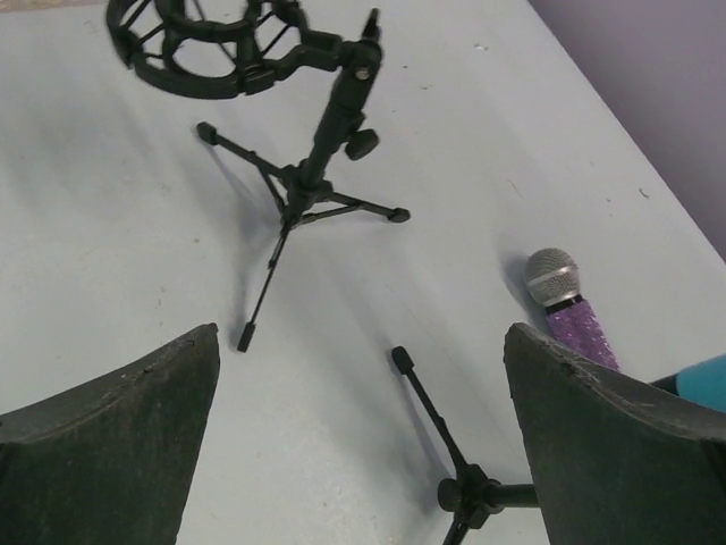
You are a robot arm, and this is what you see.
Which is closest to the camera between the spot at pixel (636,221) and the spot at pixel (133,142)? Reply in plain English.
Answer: Looking at the spot at pixel (636,221) and the spot at pixel (133,142), the camera sits closer to the spot at pixel (133,142).
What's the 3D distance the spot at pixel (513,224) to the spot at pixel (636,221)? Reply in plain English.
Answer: The distance of the spot at pixel (513,224) from the spot at pixel (636,221) is about 189 millimetres.
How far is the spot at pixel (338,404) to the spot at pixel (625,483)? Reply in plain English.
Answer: The spot at pixel (625,483) lies at a distance from the spot at pixel (338,404) of about 306 millimetres.
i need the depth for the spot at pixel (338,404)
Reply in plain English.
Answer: From the viewpoint of this photo, the spot at pixel (338,404) is 372 millimetres away.
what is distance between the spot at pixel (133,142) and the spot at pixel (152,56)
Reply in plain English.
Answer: From the spot at pixel (133,142) to the spot at pixel (152,56) it is 178 millimetres.
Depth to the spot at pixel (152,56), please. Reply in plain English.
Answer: The spot at pixel (152,56) is at a depth of 241 millimetres.
